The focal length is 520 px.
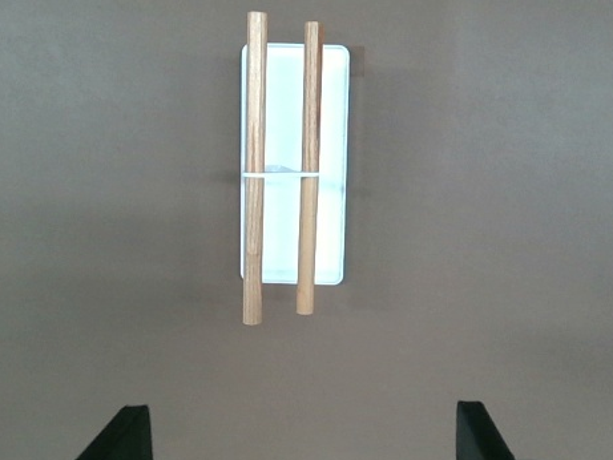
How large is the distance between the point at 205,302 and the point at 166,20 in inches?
11.35

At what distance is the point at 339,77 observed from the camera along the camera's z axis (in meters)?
0.504

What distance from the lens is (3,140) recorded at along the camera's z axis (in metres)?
0.542

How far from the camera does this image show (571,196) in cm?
50.9

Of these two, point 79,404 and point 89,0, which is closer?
point 89,0

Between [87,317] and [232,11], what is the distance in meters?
0.352

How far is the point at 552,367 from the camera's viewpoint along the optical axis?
0.537 m

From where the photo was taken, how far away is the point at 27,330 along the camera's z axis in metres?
0.571

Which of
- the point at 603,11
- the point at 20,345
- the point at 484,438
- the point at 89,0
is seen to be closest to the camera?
the point at 484,438

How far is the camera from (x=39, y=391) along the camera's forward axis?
581 millimetres

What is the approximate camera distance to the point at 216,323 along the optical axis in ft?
1.824

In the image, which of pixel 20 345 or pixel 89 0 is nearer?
pixel 89 0

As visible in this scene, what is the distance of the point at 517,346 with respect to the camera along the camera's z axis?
0.537 m

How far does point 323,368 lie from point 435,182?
0.754 feet

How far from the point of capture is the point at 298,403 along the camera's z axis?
56.3 cm

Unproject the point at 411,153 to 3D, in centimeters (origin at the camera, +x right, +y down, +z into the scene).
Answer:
(10.7, -7.7, 51.5)

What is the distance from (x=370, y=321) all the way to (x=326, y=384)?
3.36 inches

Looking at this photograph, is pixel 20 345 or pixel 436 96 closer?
pixel 436 96

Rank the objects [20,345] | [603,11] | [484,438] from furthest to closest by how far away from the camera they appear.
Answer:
[20,345] > [603,11] > [484,438]

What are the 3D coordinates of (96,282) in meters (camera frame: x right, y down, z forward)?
(-0.221, 0.055, 0.558)

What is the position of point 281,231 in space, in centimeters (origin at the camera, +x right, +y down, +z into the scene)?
(-2.4, 0.2, 51.8)

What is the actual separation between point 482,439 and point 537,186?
443 millimetres

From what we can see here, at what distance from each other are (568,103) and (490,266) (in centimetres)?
18.3
